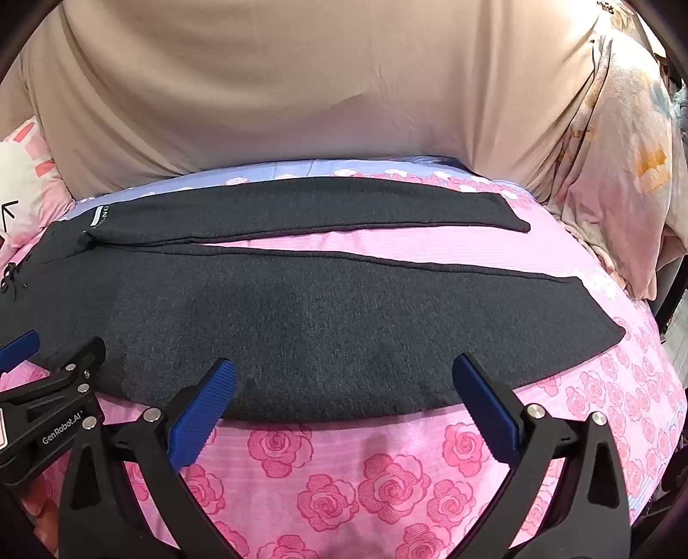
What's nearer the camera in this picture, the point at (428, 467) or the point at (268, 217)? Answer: the point at (428, 467)
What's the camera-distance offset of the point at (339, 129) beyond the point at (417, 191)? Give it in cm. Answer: 6.2cm
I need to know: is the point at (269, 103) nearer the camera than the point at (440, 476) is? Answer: nope
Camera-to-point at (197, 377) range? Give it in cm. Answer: 14.2cm
